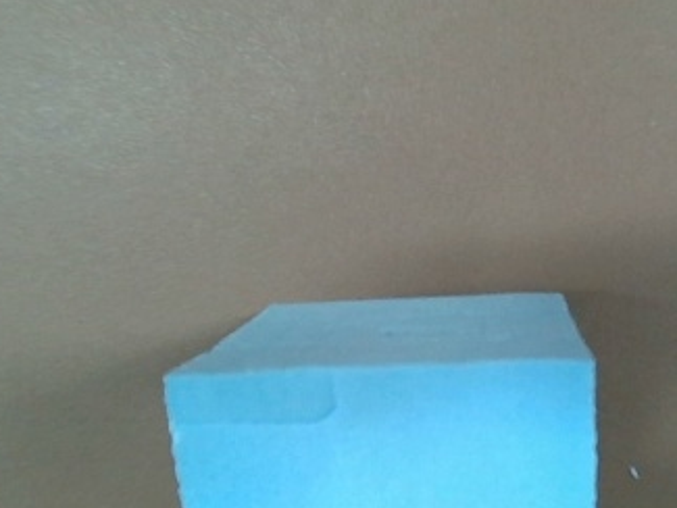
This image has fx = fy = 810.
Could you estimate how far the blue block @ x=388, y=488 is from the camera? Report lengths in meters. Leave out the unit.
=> 0.116
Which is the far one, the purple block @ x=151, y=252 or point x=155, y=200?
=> no purple block in view
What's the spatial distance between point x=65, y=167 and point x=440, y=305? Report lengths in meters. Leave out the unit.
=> 0.091
